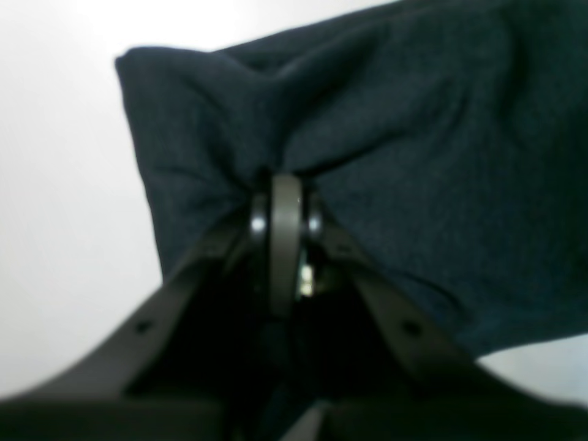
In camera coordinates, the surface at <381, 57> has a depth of 12.5 cm.
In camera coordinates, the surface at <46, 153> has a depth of 11.8 cm.
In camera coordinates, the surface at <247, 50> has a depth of 11.8 cm.
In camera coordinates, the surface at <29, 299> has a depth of 12.9 cm.
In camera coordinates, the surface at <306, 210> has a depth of 10.3 cm.
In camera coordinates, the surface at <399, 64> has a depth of 12.6 cm.
